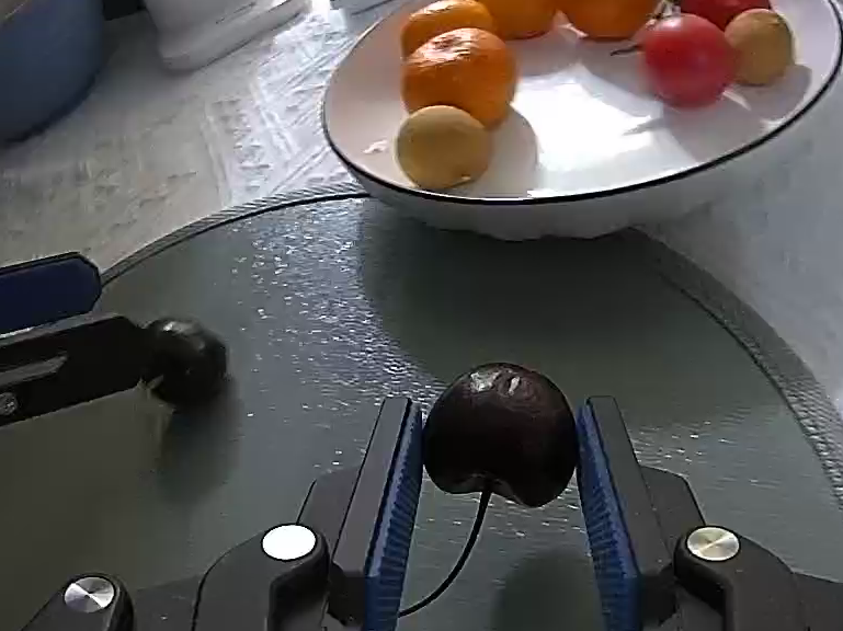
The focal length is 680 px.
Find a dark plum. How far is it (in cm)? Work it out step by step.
Location: (499, 434)
Edges: (491, 495), (513, 365)
Span in the image = sqrt((513 - 491)^2 + (495 - 365)^2) = 132 px
True span ≈ 2.3 cm
Depth = focal length * true span / span in the image = 680 * 2.3 / 132 = 11.8 cm
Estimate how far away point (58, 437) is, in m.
0.183
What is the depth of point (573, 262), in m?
0.186
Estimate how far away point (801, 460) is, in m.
0.129
